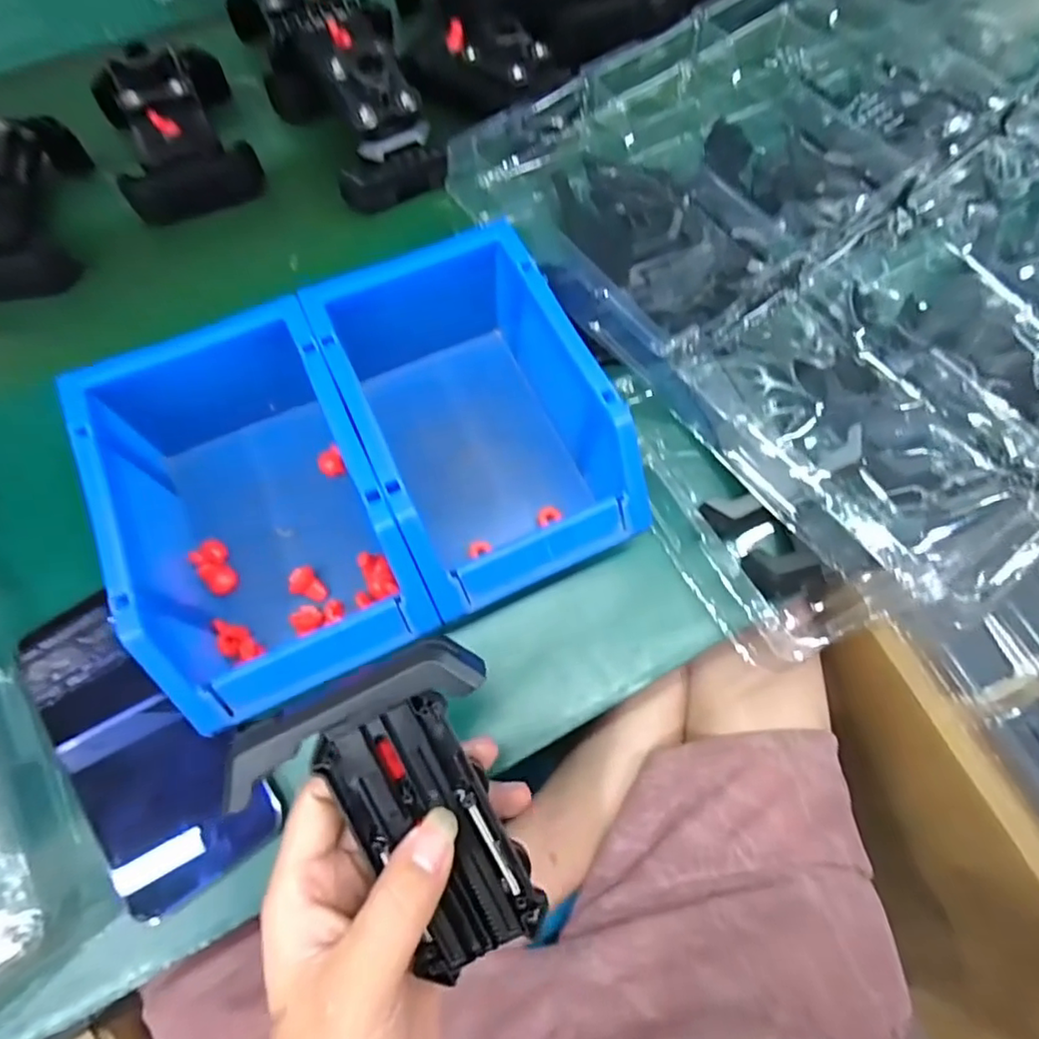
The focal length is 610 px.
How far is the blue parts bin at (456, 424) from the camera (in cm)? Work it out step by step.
Edges: (412, 252), (554, 578)
Actual span ≈ 19.6 cm
Span in pixels = √((554 − 412)² + (578 − 252)²) = 356 px
Distance from the camera = focal length × actual span / span in pixels = 610 × 19.6 / 356 = 33.6 cm
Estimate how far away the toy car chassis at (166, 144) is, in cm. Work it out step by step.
Edges: (138, 41), (191, 219)
Actual span ≈ 13.2 cm
Span in pixels = √((191 − 138)² + (219 − 41)²) = 186 px
Distance from the camera = focal length × actual span / span in pixels = 610 × 13.2 / 186 = 43.3 cm
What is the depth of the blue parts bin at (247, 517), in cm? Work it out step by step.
Edges: (147, 347), (303, 694)
Actual span ≈ 19.7 cm
Span in pixels = √((303 − 147)² + (694 − 347)²) = 380 px
Distance from the camera = focal length × actual span / span in pixels = 610 × 19.7 / 380 = 31.6 cm
